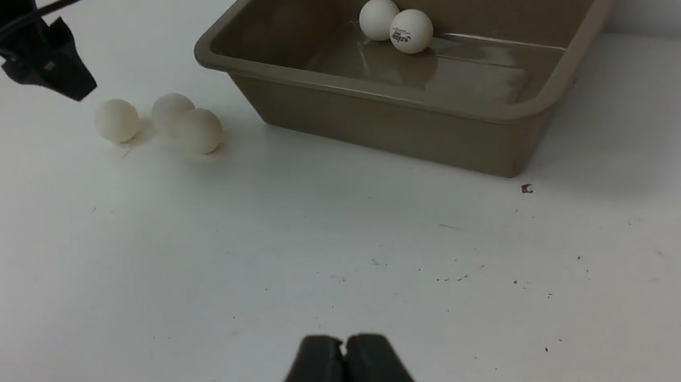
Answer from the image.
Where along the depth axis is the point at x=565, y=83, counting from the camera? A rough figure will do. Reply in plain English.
The point at x=565, y=83 lies at roughly 487 millimeters from the camera.
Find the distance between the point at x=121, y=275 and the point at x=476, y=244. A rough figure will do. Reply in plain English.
The actual distance between the point at x=121, y=275 and the point at x=476, y=244 is close to 273 millimeters.
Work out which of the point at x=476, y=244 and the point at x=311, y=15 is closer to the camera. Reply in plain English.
Weighing the point at x=476, y=244 against the point at x=311, y=15 for camera distance, the nearer is the point at x=476, y=244.
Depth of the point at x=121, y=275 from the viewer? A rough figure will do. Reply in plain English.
The estimated depth of the point at x=121, y=275 from the camera is 570 millimeters.
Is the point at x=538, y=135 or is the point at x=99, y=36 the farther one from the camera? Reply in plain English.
Of the point at x=538, y=135 and the point at x=99, y=36, the one sitting further away is the point at x=99, y=36.
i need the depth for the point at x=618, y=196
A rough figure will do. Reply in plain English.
From where the picture was taken, the point at x=618, y=196 is about 531 millimeters away.
